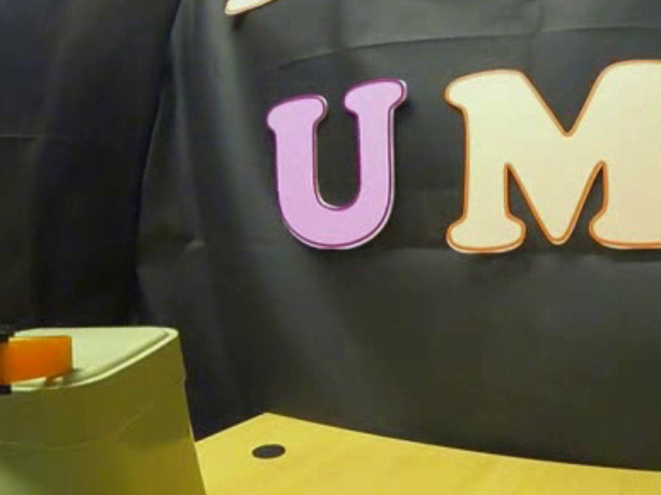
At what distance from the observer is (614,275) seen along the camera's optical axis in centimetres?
64.9

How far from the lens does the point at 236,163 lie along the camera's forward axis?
3.520 ft

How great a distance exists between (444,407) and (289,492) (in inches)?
11.23

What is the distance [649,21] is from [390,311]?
0.620 metres

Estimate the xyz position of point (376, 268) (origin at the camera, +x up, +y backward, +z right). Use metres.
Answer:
(-0.036, -0.869, 0.072)

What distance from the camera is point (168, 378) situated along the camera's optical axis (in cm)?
43.1

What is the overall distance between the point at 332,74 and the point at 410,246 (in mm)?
381

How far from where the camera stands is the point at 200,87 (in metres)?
1.175

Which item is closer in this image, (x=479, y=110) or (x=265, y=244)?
(x=479, y=110)

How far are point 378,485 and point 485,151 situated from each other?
1.744ft

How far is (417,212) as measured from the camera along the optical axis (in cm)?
82.7

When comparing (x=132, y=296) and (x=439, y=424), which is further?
(x=132, y=296)

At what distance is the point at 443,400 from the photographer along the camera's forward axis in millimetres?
797

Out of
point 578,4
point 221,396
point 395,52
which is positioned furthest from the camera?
point 221,396

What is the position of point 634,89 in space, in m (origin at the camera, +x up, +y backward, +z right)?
(0.255, -0.641, 0.377)

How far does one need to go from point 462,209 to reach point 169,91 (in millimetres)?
825

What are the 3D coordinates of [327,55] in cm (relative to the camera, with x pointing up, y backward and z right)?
(38.8, -95.8, -2.5)

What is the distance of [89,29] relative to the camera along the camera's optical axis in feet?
3.687

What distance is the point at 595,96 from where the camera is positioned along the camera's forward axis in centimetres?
67.3

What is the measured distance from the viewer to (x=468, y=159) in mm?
780

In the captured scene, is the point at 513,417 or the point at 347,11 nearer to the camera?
the point at 513,417

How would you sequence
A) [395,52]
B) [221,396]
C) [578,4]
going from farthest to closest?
[221,396] > [395,52] > [578,4]

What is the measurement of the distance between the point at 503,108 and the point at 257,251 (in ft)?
1.686
